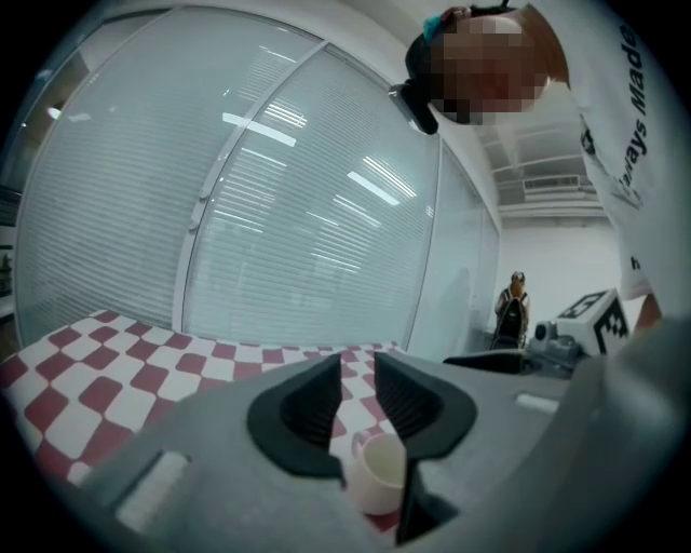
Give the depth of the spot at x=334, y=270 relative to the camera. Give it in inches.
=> ~25 in
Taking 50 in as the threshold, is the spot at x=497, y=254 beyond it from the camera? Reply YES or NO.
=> YES
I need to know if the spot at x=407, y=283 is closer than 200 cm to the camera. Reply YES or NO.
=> YES
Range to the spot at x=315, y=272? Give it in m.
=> ~0.59 m
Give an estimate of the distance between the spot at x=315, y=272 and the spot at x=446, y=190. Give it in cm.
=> ~114 cm
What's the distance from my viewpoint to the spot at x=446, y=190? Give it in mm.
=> ~1037 mm
